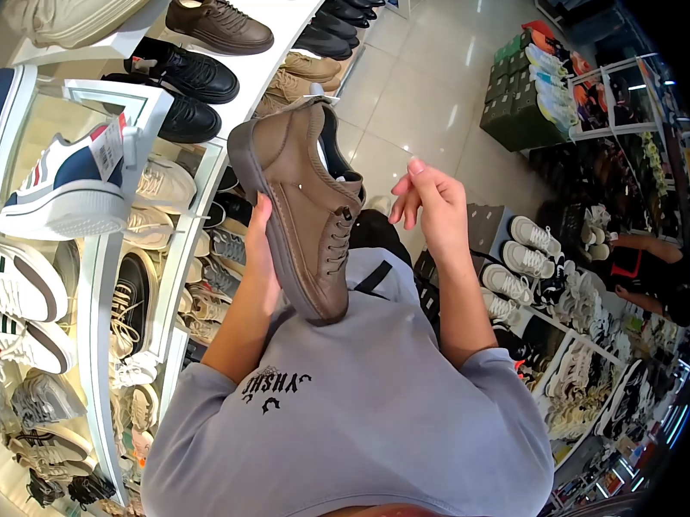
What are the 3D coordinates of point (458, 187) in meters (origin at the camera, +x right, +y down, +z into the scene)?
(0.121, -0.074, 0.255)

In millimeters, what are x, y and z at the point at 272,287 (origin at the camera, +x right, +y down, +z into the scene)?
(-92, 36, 324)

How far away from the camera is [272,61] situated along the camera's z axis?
1.537 ft

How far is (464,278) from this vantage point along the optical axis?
0.924 ft

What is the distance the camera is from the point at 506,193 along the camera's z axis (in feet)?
4.991

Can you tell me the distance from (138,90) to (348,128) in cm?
129.9

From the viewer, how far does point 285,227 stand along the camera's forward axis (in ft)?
0.945

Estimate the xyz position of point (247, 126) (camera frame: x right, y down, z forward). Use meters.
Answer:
(-0.098, -0.140, 0.240)

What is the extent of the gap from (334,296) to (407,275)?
0.300 metres

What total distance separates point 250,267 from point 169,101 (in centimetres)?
23.9

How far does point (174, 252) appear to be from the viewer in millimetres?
519

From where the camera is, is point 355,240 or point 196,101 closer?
point 196,101

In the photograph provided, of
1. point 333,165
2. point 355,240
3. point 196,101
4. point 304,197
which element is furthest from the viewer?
point 355,240

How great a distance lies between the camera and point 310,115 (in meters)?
0.229

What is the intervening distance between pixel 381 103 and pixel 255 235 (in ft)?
4.584

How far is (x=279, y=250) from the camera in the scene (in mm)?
299

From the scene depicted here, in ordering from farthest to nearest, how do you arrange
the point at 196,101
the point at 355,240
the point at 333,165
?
the point at 355,240 > the point at 196,101 > the point at 333,165

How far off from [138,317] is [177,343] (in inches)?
12.86

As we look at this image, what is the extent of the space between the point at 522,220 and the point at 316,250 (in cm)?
98.4

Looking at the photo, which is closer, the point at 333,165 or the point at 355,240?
the point at 333,165

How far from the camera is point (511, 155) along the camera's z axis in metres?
1.480

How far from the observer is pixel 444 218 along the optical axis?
0.819ft
